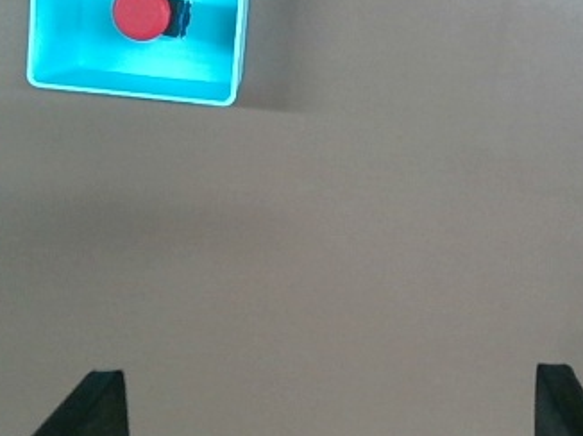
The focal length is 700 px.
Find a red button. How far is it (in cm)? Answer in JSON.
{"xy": [142, 8], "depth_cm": 46.5}
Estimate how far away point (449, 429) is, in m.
0.604
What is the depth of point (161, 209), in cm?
56.6
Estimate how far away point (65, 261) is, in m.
0.567
